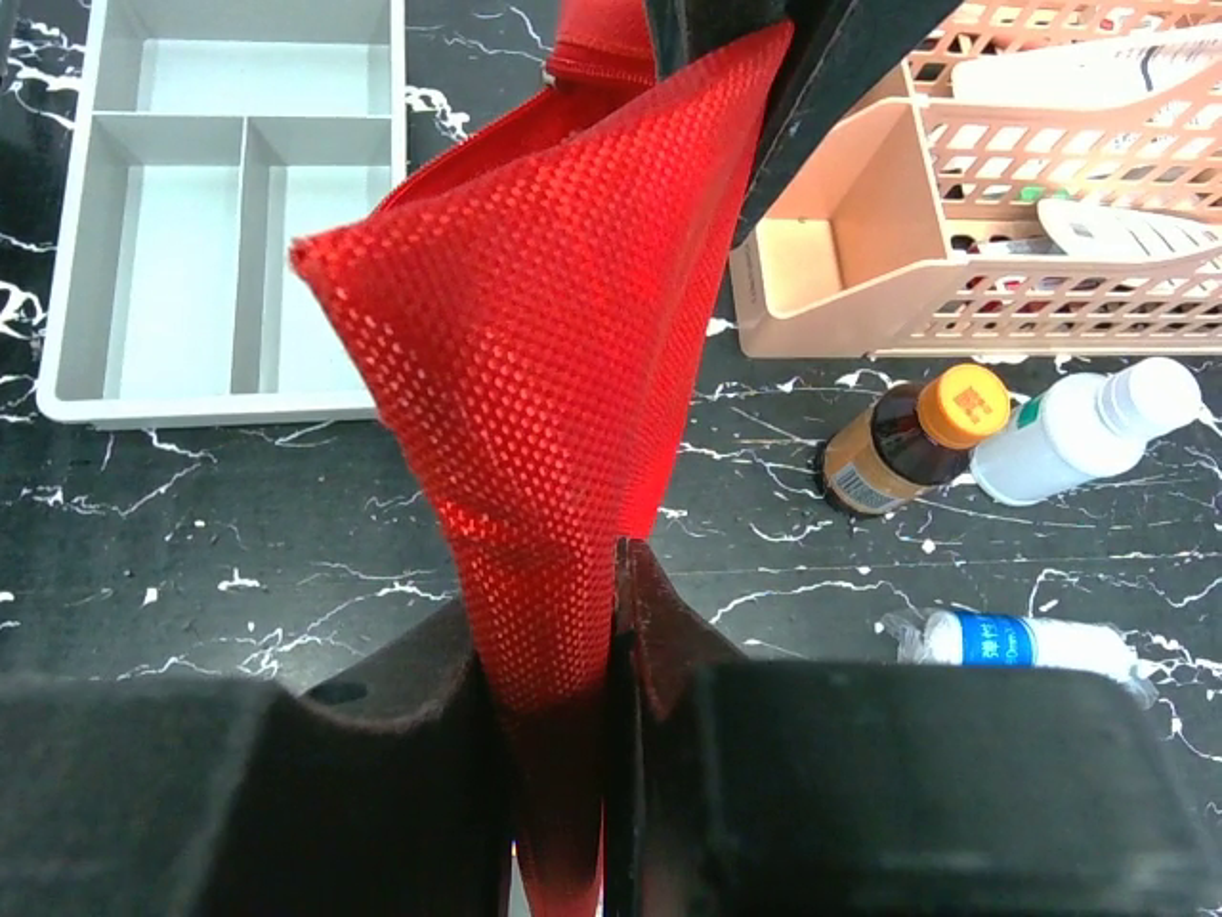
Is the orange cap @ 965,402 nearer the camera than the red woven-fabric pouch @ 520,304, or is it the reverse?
red woven-fabric pouch
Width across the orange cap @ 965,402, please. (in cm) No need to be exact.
3
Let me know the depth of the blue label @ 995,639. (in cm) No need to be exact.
32
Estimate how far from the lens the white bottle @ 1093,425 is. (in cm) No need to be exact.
30
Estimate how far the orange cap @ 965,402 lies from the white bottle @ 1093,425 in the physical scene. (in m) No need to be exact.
0.08
